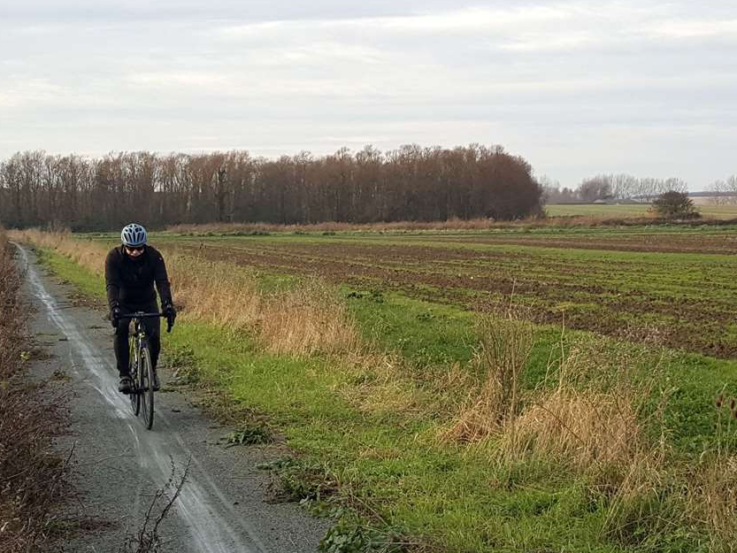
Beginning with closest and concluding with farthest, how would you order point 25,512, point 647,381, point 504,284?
point 25,512 < point 647,381 < point 504,284

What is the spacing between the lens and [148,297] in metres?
12.4

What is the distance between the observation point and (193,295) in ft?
79.5

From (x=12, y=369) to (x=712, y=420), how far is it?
7.68m

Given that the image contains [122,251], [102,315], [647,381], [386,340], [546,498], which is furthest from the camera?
[102,315]

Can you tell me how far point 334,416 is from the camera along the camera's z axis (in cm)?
1202

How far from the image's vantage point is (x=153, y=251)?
40.3 feet

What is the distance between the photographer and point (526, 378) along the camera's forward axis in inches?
544

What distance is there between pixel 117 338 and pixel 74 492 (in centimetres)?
396

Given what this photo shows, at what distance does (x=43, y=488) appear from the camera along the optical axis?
25.6 ft

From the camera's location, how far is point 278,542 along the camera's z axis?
24.5 ft

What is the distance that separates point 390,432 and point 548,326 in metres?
10.8

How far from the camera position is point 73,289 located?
35.4 meters

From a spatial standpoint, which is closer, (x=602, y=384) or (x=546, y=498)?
(x=546, y=498)

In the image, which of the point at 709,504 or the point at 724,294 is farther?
the point at 724,294

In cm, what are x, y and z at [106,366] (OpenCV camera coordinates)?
(-413, 142, 1665)

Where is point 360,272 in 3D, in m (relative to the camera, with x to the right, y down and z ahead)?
(-0.34, -0.15, 41.53)

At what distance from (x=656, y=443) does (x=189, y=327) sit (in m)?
13.0

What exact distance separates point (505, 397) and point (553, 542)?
373cm

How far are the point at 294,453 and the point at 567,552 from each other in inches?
149

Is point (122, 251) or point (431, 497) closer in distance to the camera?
point (431, 497)

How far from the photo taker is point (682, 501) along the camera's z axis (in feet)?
25.2

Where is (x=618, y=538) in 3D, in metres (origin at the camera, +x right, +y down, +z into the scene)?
(1.72, 1.81, 7.47)
